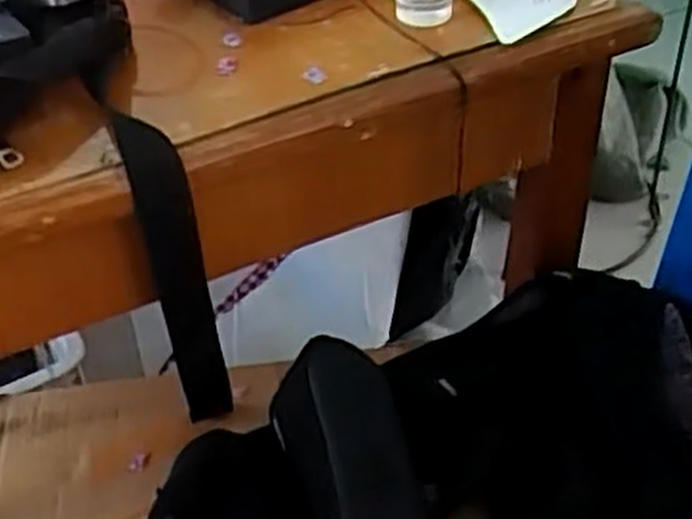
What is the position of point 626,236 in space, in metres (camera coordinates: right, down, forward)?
(0.399, -0.033, 1.308)

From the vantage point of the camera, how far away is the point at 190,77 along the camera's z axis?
0.55 metres

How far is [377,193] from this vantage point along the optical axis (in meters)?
0.60

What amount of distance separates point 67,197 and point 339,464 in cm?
22.9

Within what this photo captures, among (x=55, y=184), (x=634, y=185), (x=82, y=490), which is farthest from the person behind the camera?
(x=634, y=185)

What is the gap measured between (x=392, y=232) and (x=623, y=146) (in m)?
0.44

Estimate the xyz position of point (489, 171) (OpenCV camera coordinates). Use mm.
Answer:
(100, -61, 638)

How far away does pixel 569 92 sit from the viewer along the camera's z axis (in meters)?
0.64

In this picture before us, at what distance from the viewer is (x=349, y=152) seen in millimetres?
549

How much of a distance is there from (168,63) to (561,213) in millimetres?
334

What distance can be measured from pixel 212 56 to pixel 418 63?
0.417 feet

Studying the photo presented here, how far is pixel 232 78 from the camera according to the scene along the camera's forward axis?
543mm

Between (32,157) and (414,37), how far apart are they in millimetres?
245

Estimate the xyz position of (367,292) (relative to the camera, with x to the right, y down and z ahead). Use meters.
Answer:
(0.025, 0.038, 1.055)

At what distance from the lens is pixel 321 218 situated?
0.59m

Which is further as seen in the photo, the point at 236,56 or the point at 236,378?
the point at 236,378

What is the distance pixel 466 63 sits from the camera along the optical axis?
555 millimetres

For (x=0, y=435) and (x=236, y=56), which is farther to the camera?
(x=0, y=435)

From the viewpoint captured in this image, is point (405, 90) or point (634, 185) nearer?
point (405, 90)

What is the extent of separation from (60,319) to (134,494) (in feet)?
0.59

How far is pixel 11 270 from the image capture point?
48.6cm

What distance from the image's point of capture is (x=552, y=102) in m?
0.62

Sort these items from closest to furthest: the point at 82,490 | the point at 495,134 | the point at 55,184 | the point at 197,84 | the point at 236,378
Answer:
1. the point at 55,184
2. the point at 197,84
3. the point at 495,134
4. the point at 82,490
5. the point at 236,378
